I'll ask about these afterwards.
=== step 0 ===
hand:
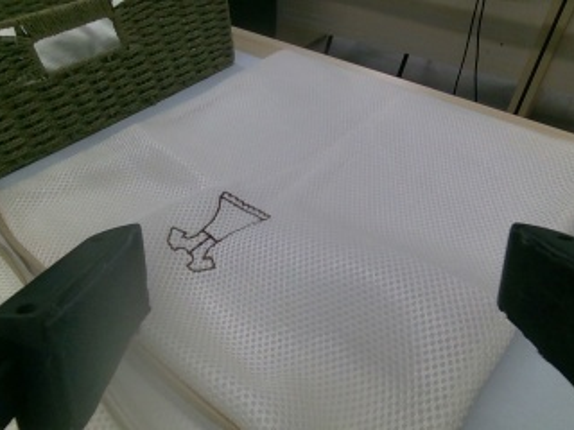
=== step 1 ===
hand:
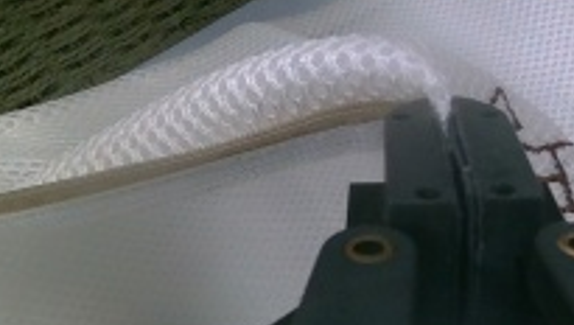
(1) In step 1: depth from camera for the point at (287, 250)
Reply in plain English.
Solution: About 22.8 cm from the camera.
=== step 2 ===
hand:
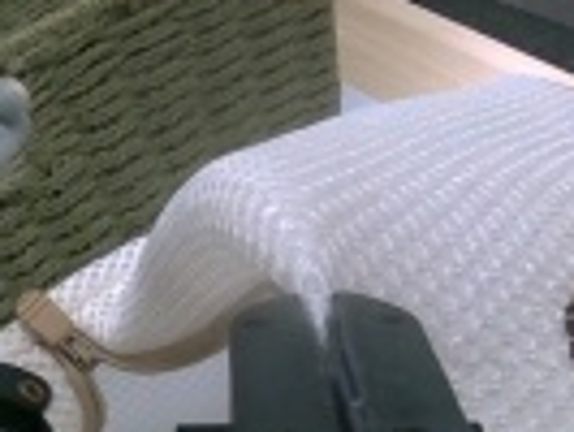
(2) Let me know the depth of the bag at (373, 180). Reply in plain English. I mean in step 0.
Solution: Looks like 33.5 cm.
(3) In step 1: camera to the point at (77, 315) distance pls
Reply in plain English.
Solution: Maybe 21.7 cm.
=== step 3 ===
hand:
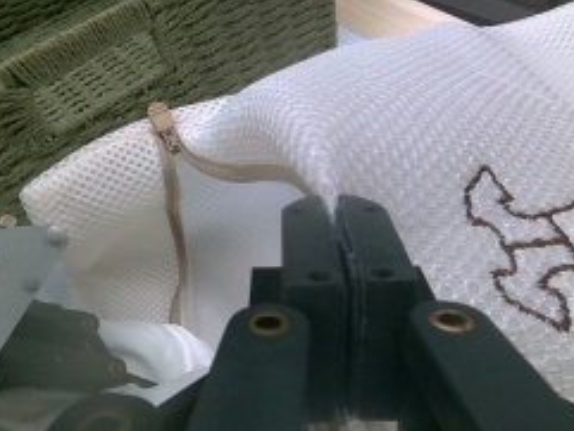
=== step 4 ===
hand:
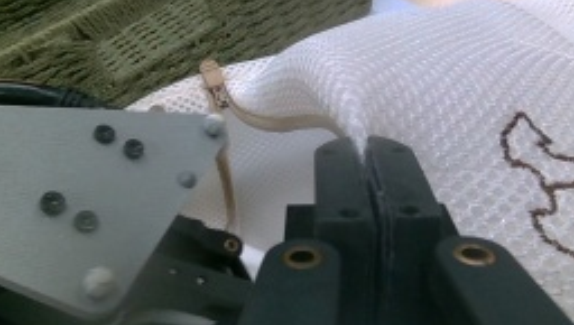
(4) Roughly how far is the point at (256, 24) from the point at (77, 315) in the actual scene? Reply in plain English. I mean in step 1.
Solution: ~17.0 cm
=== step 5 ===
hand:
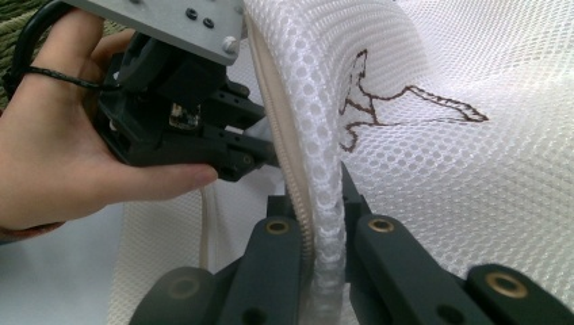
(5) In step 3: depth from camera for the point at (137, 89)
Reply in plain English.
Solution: Looks like 32.1 cm.
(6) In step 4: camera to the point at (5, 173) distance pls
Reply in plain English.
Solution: Roughly 10.9 cm from the viewpoint.
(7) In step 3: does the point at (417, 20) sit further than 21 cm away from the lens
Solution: Yes
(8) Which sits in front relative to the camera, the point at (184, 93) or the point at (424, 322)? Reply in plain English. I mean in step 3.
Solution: Looks like the point at (424, 322).
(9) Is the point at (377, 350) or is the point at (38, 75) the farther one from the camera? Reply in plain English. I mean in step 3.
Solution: The point at (38, 75), by depth.
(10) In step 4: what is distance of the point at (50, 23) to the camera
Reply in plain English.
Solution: Somewhere near 50.8 cm.
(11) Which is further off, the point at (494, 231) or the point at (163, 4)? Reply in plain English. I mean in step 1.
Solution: The point at (163, 4), by depth.
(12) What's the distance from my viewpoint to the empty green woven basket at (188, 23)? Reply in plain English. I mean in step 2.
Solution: I'd say 36.3 cm.
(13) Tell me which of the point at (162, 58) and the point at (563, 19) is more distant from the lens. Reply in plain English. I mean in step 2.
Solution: Probably the point at (563, 19).
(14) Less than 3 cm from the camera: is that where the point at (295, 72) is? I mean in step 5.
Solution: No
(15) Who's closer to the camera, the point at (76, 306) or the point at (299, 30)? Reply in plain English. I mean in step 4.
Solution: It's the point at (76, 306).
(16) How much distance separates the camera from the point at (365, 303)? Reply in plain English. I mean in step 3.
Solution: That's 7.9 cm.
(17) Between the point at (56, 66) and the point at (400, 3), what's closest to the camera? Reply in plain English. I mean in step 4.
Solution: The point at (56, 66), by the look of it.
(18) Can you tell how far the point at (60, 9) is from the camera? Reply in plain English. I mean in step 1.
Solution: It's about 28.6 cm away.
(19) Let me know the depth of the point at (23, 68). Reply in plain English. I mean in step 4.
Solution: The depth is 28.2 cm.
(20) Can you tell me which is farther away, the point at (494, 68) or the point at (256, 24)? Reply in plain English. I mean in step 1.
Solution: the point at (256, 24)
